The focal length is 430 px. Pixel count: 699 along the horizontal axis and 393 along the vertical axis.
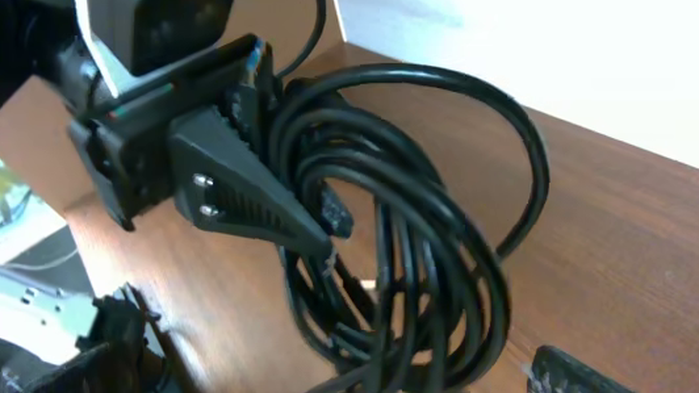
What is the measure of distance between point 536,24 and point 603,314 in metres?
0.464

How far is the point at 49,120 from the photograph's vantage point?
0.816 meters

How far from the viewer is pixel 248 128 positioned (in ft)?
0.607

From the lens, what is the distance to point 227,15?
165mm

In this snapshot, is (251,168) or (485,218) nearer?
(251,168)

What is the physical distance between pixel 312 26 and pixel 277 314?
0.740m

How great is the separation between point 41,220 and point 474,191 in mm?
2205

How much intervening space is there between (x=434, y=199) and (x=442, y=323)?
4.6 cm

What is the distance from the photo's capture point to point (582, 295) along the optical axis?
0.532 m

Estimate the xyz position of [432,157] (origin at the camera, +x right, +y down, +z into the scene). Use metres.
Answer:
(0.148, -0.070, 0.767)

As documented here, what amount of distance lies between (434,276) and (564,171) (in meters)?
0.622

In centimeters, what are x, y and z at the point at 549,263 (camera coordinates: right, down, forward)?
(26.6, 8.9, 57.2)

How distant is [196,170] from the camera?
0.179 metres

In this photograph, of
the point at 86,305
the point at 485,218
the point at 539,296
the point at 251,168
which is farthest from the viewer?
the point at 485,218

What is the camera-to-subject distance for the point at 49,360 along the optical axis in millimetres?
422

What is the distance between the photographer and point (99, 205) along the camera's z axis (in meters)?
0.876

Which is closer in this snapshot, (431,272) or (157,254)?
(431,272)

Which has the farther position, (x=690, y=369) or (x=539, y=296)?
(x=539, y=296)

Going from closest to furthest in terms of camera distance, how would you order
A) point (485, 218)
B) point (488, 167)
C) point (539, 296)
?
point (539, 296)
point (485, 218)
point (488, 167)

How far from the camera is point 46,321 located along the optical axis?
40.8 cm

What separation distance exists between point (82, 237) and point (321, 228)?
82.7 centimetres

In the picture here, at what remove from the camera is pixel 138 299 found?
67.6 centimetres

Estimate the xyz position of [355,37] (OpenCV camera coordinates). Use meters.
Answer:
(0.014, -0.412, 1.118)
